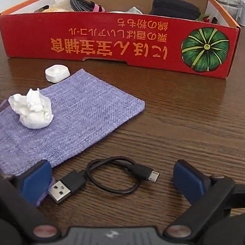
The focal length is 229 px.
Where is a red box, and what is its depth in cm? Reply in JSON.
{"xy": [119, 41], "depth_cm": 27.0}
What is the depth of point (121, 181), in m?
0.157
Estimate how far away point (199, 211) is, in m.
0.066
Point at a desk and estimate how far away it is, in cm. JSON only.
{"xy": [236, 134], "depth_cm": 19.2}
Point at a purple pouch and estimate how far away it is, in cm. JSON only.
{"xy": [63, 121], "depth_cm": 20.3}
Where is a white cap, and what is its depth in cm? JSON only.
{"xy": [56, 74], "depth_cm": 26.1}
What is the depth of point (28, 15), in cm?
27.0
